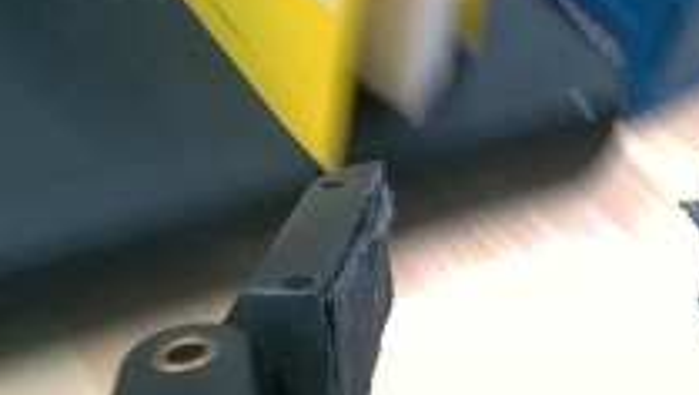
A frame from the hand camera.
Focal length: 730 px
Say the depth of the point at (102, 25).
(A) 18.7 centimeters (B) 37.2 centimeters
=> A
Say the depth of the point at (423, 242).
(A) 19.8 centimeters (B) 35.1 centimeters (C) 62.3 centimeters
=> A
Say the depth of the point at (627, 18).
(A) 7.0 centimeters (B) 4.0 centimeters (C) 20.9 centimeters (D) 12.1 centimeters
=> C
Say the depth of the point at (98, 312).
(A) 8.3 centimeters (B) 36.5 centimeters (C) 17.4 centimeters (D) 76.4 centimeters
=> C
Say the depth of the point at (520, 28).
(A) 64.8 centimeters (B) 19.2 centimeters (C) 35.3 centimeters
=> B
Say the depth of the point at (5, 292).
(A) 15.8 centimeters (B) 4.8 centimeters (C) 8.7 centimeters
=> A
